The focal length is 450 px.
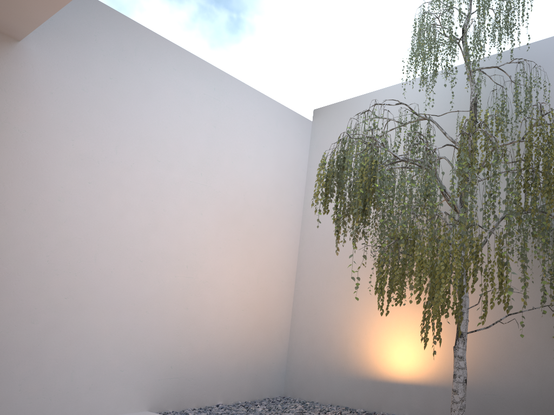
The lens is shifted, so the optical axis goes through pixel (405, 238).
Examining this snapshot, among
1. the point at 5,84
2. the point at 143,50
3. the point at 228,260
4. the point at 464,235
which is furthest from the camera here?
the point at 228,260

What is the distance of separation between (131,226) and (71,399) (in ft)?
4.40

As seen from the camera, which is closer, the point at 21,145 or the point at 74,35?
the point at 21,145

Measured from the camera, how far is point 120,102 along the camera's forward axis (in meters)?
3.70

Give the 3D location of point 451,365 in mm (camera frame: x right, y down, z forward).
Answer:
(425, 1105, 3960)

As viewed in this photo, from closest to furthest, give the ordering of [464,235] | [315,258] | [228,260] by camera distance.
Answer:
1. [464,235]
2. [228,260]
3. [315,258]

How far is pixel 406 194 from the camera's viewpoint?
9.41 ft

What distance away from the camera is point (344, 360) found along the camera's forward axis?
4597 mm

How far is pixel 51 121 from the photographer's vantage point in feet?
10.8

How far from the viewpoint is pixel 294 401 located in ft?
15.2

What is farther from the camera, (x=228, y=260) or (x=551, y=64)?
(x=228, y=260)

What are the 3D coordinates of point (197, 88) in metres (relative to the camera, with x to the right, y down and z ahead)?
(-1.98, -1.41, 4.30)

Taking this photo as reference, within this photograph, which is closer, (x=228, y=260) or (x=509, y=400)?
(x=509, y=400)

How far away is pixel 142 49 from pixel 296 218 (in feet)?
7.22

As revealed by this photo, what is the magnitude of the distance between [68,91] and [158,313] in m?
1.86

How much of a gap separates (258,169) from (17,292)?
2323 millimetres

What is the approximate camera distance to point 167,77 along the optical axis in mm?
4050

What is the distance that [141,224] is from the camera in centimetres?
379

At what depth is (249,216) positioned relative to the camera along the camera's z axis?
4714mm

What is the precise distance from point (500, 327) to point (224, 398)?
2686mm

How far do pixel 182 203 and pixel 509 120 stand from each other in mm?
2991

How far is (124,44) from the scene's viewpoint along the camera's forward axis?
148 inches

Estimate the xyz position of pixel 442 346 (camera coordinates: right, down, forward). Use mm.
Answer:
(349, 959, 4041)
